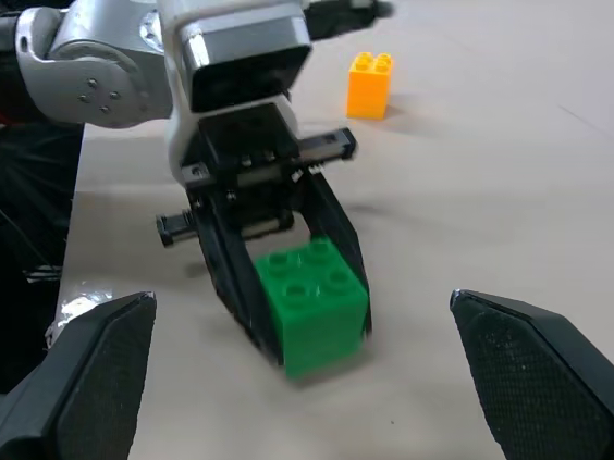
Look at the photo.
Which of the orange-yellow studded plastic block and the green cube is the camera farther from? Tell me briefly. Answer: The orange-yellow studded plastic block, it's more distant.
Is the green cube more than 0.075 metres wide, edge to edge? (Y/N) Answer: N
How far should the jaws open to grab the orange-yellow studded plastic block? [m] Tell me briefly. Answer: It measures about 0.029 metres.
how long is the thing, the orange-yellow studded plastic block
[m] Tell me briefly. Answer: Approximately 0.045 metres.
